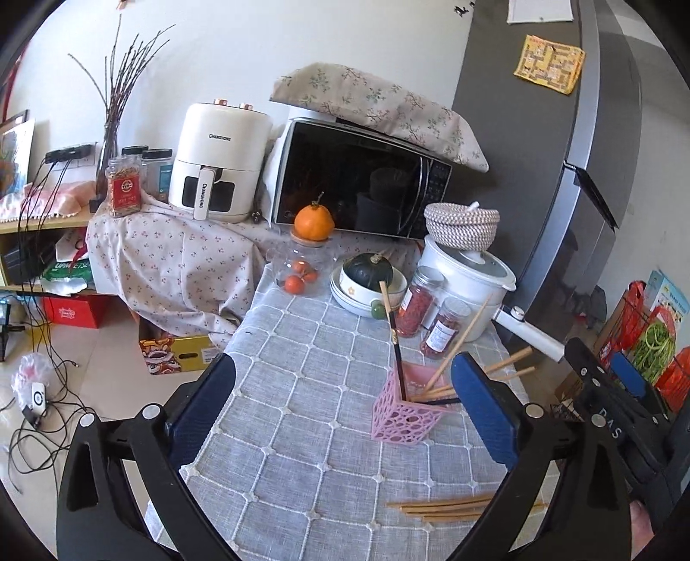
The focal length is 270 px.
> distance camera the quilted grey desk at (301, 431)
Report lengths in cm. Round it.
31 centimetres
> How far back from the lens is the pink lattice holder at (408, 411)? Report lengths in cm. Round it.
29 centimetres
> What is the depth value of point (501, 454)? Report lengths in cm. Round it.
6 centimetres
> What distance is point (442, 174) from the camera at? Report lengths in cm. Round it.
67 centimetres
